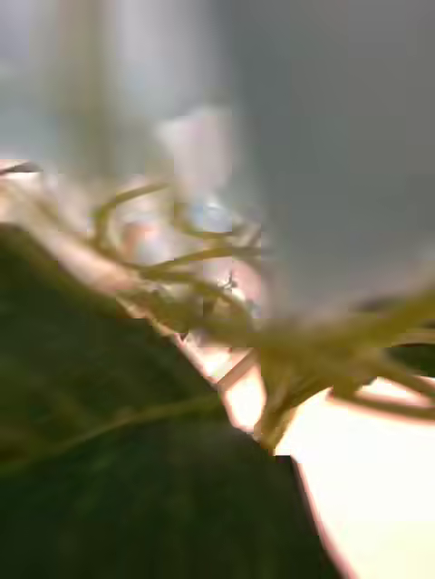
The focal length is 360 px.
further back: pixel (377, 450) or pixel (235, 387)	pixel (235, 387)
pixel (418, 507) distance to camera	0.32m
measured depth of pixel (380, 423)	0.39m
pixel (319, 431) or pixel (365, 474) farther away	pixel (319, 431)
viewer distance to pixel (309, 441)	0.43m
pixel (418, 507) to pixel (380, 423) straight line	0.08m
